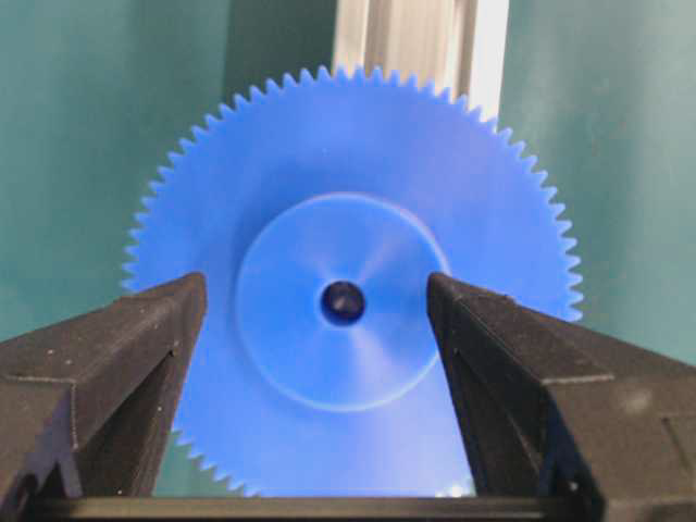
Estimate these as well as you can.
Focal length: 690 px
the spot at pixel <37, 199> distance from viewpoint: 0.269 m
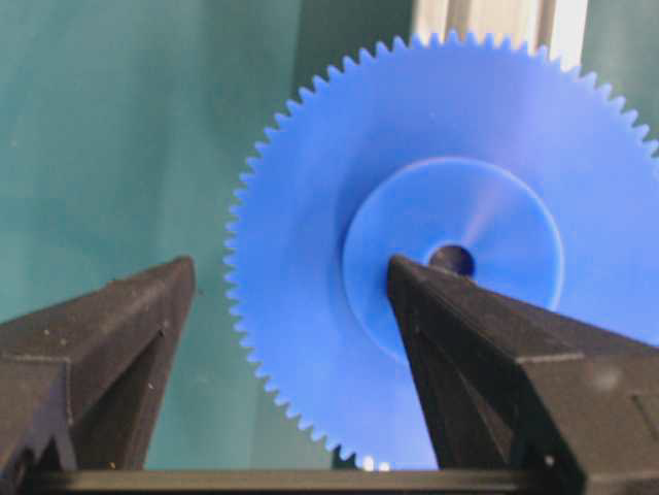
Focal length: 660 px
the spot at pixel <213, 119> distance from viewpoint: 0.260 m
